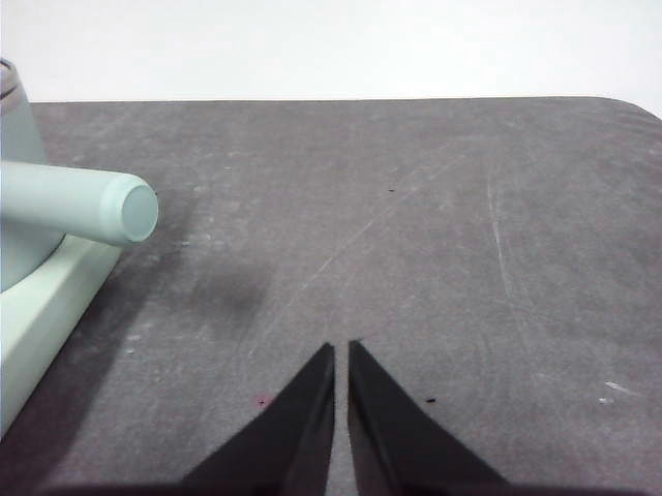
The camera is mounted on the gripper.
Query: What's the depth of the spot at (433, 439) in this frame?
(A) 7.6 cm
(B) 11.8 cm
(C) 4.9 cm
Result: A
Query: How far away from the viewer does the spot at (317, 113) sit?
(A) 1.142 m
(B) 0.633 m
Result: B
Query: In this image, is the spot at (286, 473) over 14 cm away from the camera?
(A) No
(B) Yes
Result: A
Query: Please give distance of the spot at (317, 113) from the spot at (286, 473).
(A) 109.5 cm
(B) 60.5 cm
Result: B
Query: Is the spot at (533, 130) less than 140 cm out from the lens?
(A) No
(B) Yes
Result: B
